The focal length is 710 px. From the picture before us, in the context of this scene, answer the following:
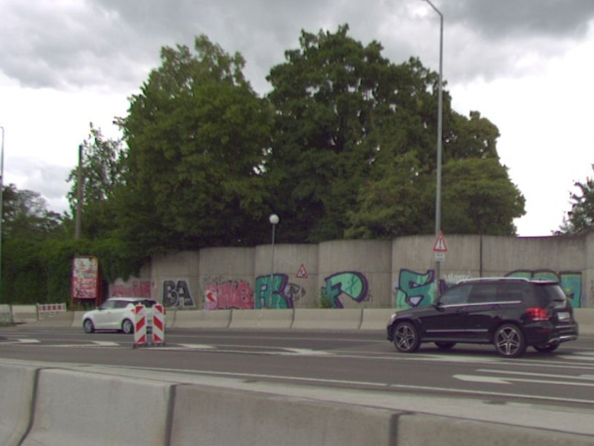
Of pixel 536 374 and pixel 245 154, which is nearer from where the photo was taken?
pixel 536 374

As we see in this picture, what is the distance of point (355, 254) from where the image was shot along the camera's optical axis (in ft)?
110

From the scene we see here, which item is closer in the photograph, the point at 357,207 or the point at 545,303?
the point at 545,303

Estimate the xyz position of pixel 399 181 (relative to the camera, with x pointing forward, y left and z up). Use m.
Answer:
(31.85, -4.65, 1.84)

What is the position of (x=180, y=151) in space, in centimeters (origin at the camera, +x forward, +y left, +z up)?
(3903, 603, 358)

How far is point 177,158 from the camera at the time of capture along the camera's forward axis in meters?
40.8

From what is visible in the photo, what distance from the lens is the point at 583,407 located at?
8.10 m

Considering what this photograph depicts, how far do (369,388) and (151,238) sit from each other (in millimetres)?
33412

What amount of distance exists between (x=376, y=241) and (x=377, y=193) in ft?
7.96

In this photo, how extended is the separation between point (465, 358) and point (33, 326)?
3007 centimetres

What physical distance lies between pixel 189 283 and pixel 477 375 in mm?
33206

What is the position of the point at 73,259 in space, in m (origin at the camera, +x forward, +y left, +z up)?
(48.56, 14.48, -2.41)

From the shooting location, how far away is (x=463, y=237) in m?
29.9

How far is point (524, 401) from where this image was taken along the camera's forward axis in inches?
340

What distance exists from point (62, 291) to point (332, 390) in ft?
139

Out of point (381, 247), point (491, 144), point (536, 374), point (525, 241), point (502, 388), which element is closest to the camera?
point (502, 388)

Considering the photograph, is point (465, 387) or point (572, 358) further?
point (572, 358)

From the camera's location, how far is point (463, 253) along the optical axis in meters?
29.8

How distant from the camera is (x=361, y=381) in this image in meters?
11.3

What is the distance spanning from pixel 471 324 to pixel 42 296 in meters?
41.9

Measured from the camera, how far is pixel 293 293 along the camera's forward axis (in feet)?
120

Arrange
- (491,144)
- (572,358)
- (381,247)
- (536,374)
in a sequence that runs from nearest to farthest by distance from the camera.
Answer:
(536,374), (572,358), (381,247), (491,144)

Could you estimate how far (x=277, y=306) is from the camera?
36813mm
